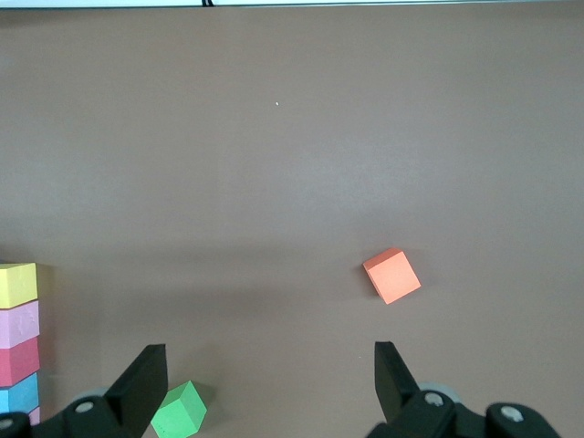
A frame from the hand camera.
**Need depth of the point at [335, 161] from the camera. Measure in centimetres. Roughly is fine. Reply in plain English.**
Seen from the camera, the point at [335, 161] lies at a depth of 59 cm.

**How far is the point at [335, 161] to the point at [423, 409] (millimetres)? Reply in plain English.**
The distance separating the point at [335, 161] and the point at [423, 409] is roughly 513 mm.

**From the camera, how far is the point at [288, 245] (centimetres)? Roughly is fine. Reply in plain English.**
The camera is separated from the point at [288, 245] by 60 cm.

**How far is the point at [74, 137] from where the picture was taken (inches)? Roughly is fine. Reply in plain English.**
The point at [74, 137] appears at a camera distance of 23 in.

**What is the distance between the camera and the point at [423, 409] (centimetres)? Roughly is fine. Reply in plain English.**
In camera coordinates, the point at [423, 409] has a depth of 10 cm.

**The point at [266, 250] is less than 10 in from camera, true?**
no

